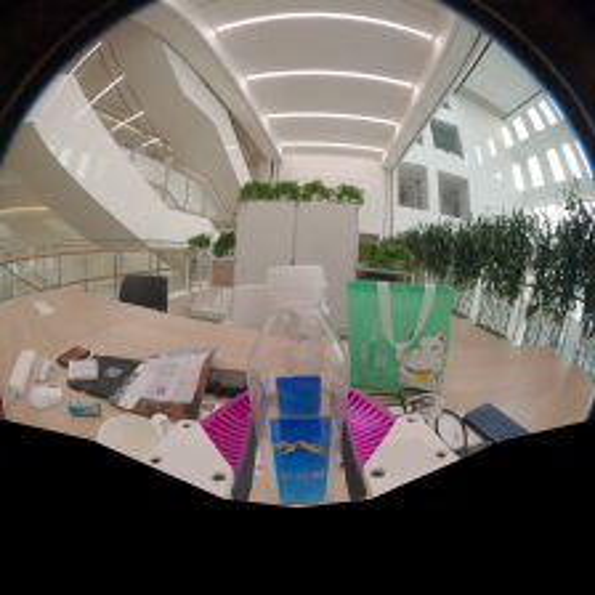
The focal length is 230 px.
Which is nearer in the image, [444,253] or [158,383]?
[158,383]

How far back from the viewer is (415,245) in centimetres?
428.1

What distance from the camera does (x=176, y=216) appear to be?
14.201 ft

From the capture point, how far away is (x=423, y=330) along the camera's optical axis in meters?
0.441

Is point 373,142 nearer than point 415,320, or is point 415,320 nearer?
point 415,320

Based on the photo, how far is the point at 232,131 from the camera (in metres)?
4.564

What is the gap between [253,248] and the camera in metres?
2.885

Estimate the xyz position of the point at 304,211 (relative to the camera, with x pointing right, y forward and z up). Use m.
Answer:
(0.063, 2.727, 1.046)

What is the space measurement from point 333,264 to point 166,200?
12.563ft

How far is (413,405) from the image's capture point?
0.395m

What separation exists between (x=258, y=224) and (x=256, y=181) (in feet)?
2.001

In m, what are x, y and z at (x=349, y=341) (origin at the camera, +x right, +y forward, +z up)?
(0.115, 0.517, -0.103)

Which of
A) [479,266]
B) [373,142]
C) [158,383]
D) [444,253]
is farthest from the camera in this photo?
[373,142]

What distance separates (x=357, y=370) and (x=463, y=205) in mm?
6466

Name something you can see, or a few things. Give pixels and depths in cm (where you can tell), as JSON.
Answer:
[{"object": "clear plastic water bottle", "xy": [298, 399]}, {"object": "wooden table", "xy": [81, 333]}, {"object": "green translucent cup", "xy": [402, 336], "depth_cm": 45.6}, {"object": "pink-edged book", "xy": [166, 381], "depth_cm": 41.1}]

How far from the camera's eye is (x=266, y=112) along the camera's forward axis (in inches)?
180.31

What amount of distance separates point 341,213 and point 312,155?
203.19 inches

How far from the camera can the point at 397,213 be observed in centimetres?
603.4
